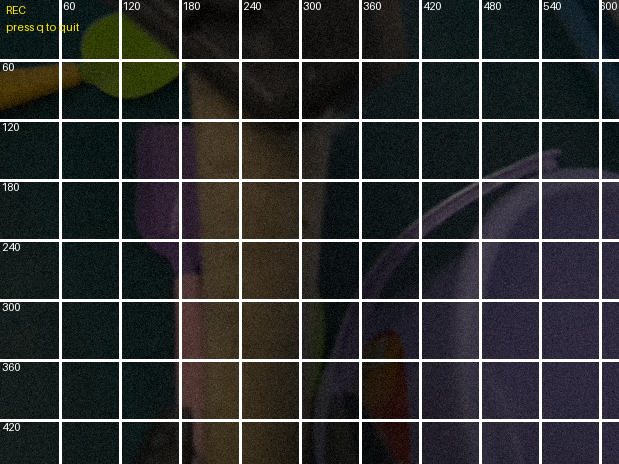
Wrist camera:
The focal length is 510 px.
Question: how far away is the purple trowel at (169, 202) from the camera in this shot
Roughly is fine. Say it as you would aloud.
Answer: thirty-five centimetres

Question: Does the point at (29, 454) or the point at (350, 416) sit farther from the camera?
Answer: the point at (29, 454)

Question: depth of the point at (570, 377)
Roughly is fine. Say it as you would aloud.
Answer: thirty-seven centimetres

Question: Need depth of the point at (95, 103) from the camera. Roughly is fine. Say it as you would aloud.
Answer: thirty-five centimetres

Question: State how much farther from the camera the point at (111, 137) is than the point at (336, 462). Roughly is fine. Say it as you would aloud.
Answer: twenty-six centimetres

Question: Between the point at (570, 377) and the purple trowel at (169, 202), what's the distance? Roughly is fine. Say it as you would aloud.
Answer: twenty-eight centimetres

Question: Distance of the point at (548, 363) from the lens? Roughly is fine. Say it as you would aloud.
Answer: thirty-eight centimetres

